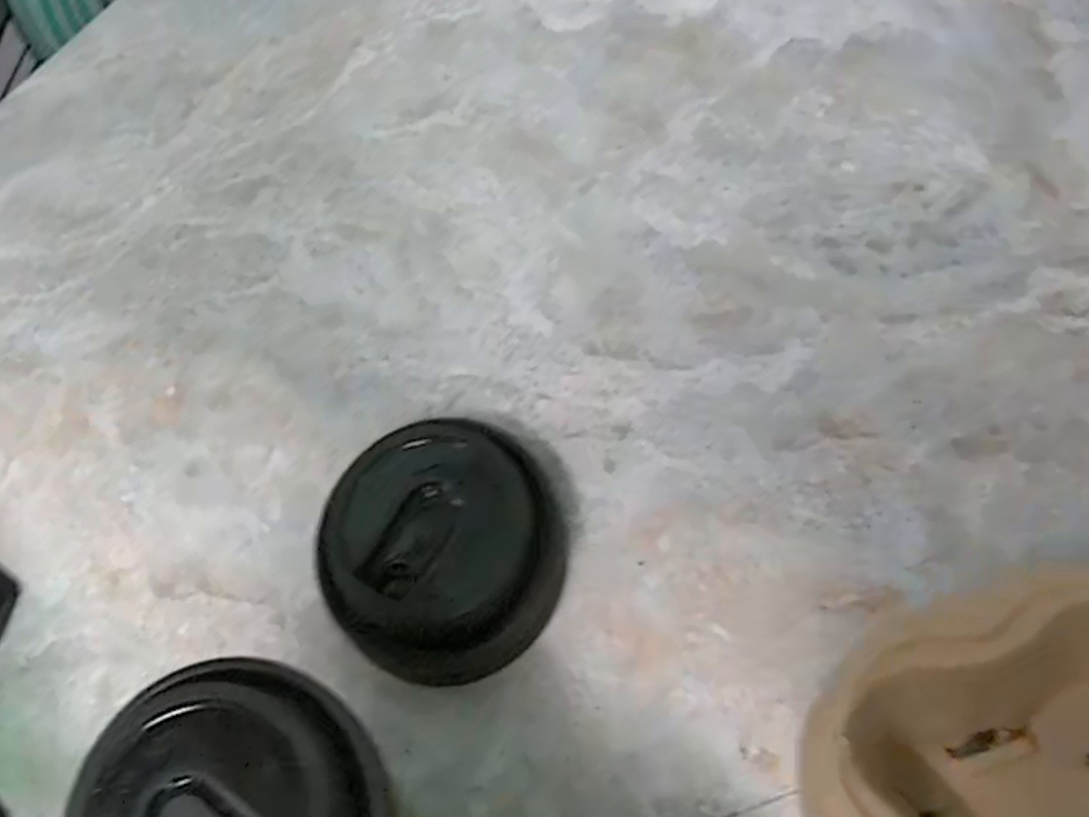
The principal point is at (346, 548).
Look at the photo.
Q1. xyz of the loose black lid relative to the camera, in cm, axes x right, y up, z backward.
A1. (1.2, -0.7, -37.4)

